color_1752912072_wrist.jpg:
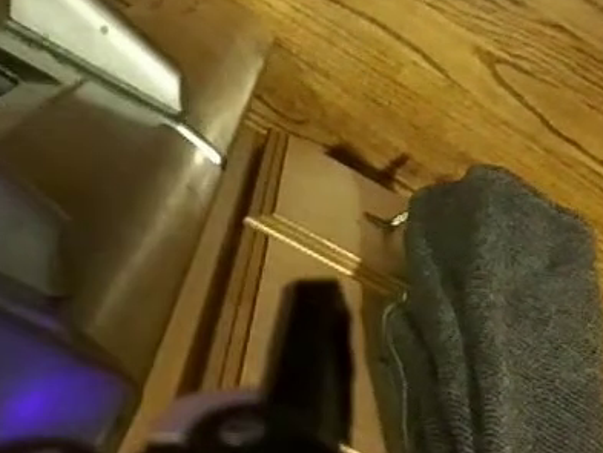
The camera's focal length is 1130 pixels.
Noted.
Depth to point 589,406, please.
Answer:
About 58.7 cm.
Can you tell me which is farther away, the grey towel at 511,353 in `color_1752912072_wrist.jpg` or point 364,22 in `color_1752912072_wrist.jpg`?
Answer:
Point 364,22 in `color_1752912072_wrist.jpg`.
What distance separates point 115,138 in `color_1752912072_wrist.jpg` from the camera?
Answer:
About 58.1 cm.
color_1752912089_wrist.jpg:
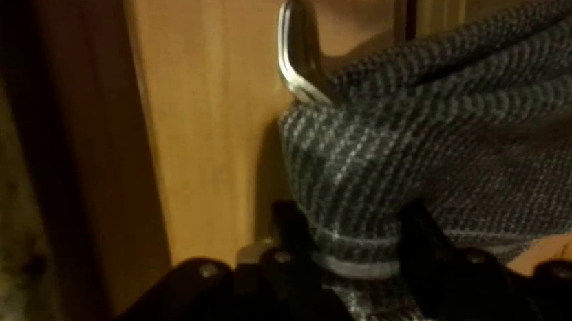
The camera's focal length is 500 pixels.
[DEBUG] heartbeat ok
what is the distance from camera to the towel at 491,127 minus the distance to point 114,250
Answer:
About 2.5 cm.
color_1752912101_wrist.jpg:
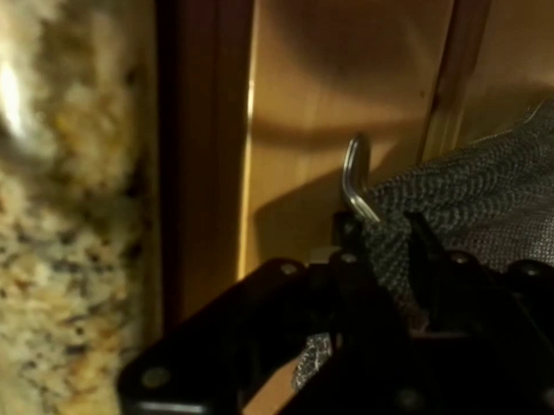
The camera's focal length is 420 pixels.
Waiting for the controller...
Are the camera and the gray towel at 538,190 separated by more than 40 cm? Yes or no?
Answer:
No.
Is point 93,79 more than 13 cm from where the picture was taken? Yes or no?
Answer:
No.
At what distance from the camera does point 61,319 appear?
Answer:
About 8.2 cm.
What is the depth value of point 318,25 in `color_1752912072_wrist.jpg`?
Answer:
About 120.7 cm.
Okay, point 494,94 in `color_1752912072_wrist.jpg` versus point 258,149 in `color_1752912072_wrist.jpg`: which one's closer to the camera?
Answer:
Point 258,149 in `color_1752912072_wrist.jpg`.
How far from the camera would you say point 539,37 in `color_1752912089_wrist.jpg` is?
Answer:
About 18.8 cm.
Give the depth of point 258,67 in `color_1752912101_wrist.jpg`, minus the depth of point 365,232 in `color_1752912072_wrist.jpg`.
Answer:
-81.2 cm.
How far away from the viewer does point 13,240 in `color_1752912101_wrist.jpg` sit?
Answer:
About 7.5 cm.
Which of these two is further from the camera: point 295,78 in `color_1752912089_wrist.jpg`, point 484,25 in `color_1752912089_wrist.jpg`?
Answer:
Point 484,25 in `color_1752912089_wrist.jpg`.
